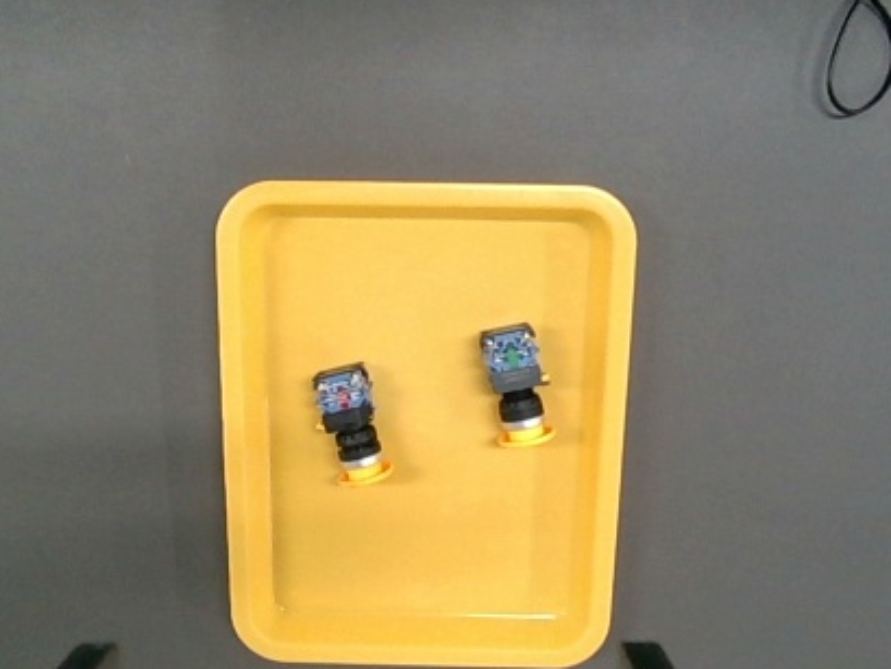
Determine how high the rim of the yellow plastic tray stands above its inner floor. 0.03 m.
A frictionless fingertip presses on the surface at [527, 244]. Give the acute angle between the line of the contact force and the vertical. 0 degrees.
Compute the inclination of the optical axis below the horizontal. 80 degrees.
